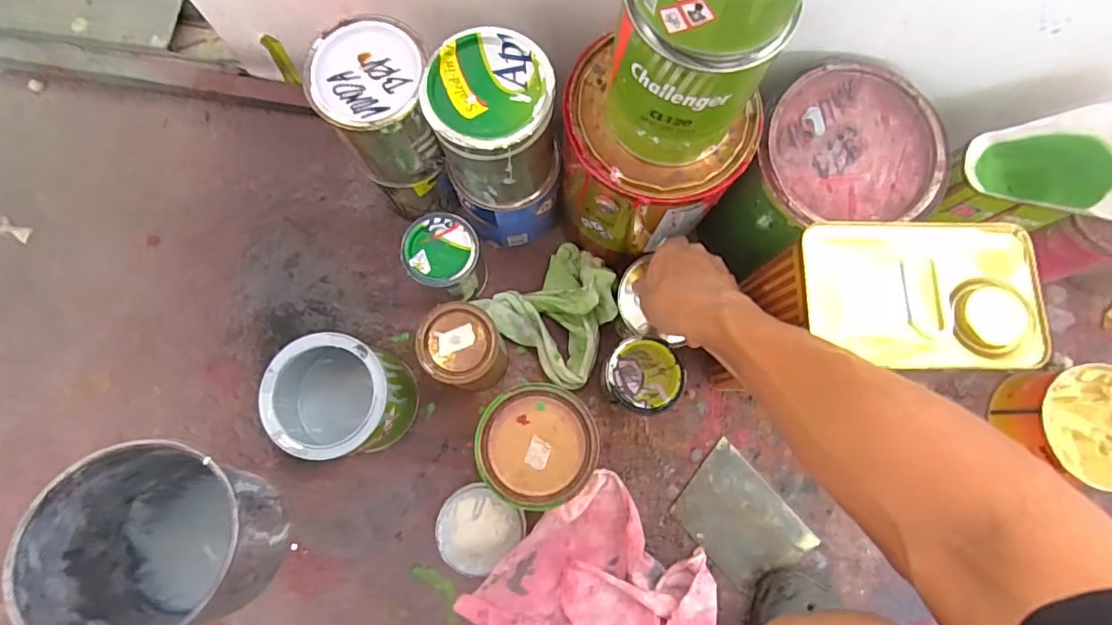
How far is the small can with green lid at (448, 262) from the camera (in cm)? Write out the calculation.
Edges: (448, 212), (448, 300)
Actual size ≈ 9.3 cm
Size in pixels = 300 − 212 = 88 px
Focal length ≈ 550 px
Distance = focal length × actual size / size in pixels = 550 × 9.3 / 88 = 58.1 cm
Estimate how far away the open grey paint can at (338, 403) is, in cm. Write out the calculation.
Edges: (257, 397), (418, 398)
Actual size ≈ 15.8 cm
Size in pixels = √((418 − 257)² + (398 − 397)²) = 161 px
Distance = focal length × actual size / size in pixels = 550 × 15.8 / 161 = 54.0 cm
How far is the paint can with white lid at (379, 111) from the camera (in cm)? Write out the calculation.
Edges: (379, 15), (379, 183)
Actual size ≈ 15.0 cm
Size in pixels = 183 − 15 = 168 px
Distance = focal length × actual size / size in pixels = 550 × 15.0 / 168 = 49.1 cm
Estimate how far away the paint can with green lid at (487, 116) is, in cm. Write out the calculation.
Edges: (490, 25), (490, 206)
Actual size ≈ 15.5 cm
Size in pixels = 206 − 25 = 181 px
Distance = focal length × actual size / size in pixels = 550 × 15.5 / 181 = 47.1 cm
